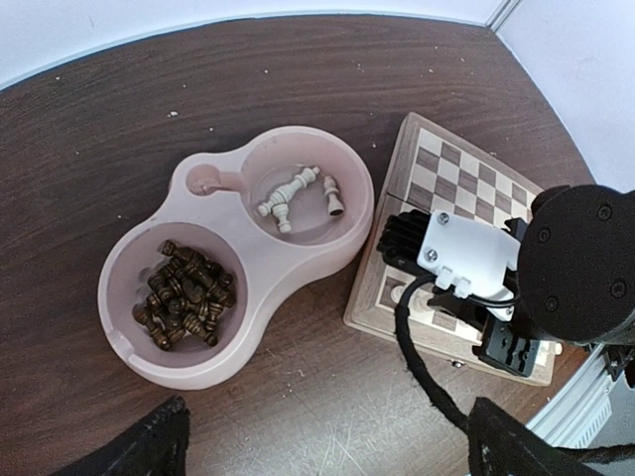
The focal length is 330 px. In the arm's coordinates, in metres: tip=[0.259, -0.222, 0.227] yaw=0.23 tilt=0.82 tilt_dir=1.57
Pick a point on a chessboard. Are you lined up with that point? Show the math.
Chessboard: pixel (438, 171)
Going straight down, the gripper lands at: (272, 385)
Offset right in the picture ≈ 0.182 m
Offset up in the picture ≈ 0.243 m
Picture right, in the arm's axes = (cos(yaw), sin(yaw)) = (cos(0.23), sin(0.23)) = (0.974, 0.228)
Picture up, in the arm's axes = (-sin(yaw), cos(yaw)) = (-0.228, 0.974)
Move = offset right * picture right + offset up * picture up = 0.182 * (0.974, 0.228) + 0.243 * (-0.228, 0.974) = (0.122, 0.278) m
Target = tip + move = (0.259, -0.222) + (0.122, 0.278) = (0.381, 0.056) m
Length of the move = sqrt(0.122^2 + 0.278^2) = 0.304 m
Lined up (within 0.02 m)? 0.304 >= 0.02, so no
